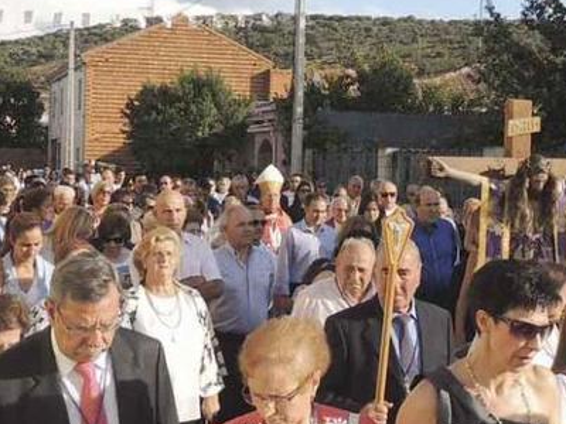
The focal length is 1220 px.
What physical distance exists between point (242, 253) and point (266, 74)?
41488 mm

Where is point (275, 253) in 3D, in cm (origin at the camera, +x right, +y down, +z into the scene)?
(-6, 31, 910)

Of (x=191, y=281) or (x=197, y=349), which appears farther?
(x=191, y=281)

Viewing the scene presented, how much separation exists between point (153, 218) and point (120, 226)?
78 cm

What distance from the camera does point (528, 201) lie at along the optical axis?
7.20 m

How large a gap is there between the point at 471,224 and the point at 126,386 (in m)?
4.70

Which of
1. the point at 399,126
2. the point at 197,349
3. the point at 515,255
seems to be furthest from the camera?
the point at 399,126

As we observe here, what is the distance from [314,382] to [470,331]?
3241mm

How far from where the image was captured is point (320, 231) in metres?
10.0

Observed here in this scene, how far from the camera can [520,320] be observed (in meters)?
3.65

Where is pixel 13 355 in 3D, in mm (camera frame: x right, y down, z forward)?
(-862, 459, 3989)

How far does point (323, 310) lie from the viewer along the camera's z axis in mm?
5701

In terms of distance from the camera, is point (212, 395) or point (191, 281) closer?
point (212, 395)

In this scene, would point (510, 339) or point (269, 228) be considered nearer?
point (510, 339)

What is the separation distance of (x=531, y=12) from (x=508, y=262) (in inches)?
806

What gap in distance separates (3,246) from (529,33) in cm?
1840

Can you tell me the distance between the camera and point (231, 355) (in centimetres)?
724

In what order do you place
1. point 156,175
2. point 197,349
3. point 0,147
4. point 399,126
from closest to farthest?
point 197,349
point 399,126
point 156,175
point 0,147

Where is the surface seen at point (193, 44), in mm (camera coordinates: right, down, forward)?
(-3595, -6721, 49036)

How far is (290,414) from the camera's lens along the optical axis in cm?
348

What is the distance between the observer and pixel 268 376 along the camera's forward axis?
3.46 m

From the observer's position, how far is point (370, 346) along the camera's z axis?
501cm

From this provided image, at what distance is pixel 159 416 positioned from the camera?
13.3 feet
